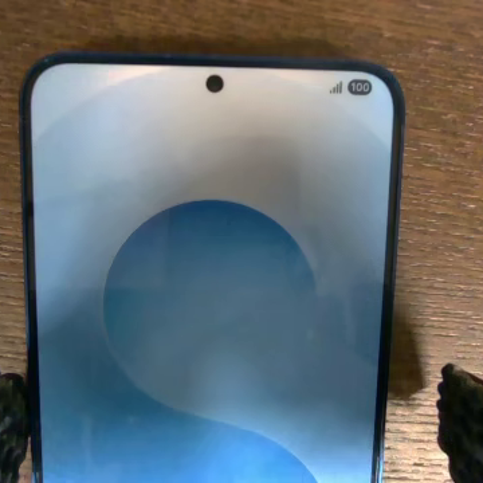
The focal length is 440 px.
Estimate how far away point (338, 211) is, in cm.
9.4
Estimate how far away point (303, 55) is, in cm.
10.2
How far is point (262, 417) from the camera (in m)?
0.098
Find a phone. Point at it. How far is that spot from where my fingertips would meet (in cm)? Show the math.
Where the fingertips would meet: pixel (233, 396), depth ≈ 9.5 cm
Phone: pixel (212, 163), depth ≈ 9.2 cm
Ahead = object depth - fingertip depth = 9.2 - 9.5 = -0.3 cm
Right of the fingertips ≈ -0.4 cm
Down from the fingertips ≈ -5.0 cm
Distance = √(ahead² + right² + down²) = √((-0.3)² + (-0.4)² + (-5.0)²) = 5.0 cm
